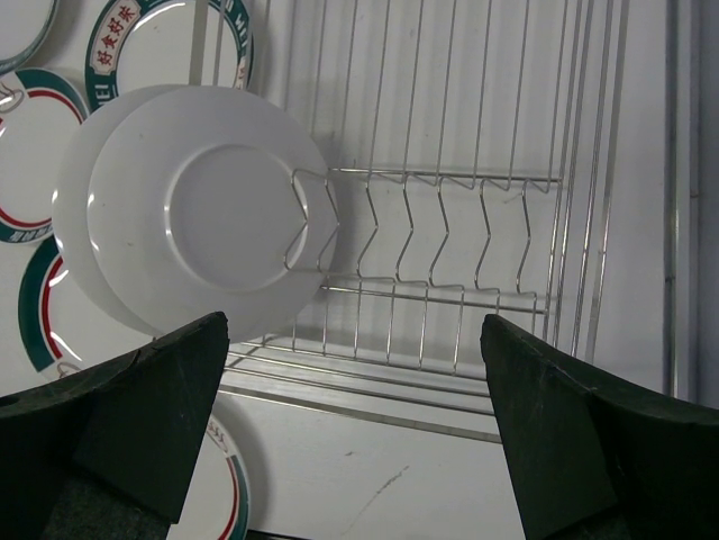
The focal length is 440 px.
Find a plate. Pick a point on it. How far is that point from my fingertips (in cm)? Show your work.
Where the fingertips would meet: at (352, 322), depth ~ 14.9 cm
Plate: at (43, 111), depth ~ 50.3 cm
Ahead = object depth - fingertip depth = 50.3 - 14.9 = 35.4 cm
Right of the fingertips ~ -37.0 cm
Down from the fingertips ~ -19.8 cm
Straight-line distance = sqrt(ahead**2 + right**2 + down**2) = sqrt(35.4**2 + (-37.0)**2 + (-19.8)**2) = 54.9 cm
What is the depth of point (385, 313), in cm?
40.9
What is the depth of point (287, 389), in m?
0.437
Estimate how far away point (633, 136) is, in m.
0.358
